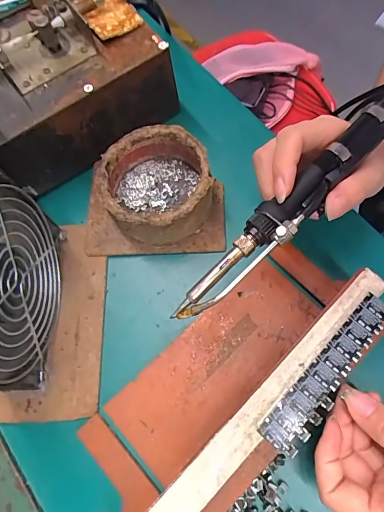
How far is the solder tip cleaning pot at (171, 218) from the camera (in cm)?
28.4
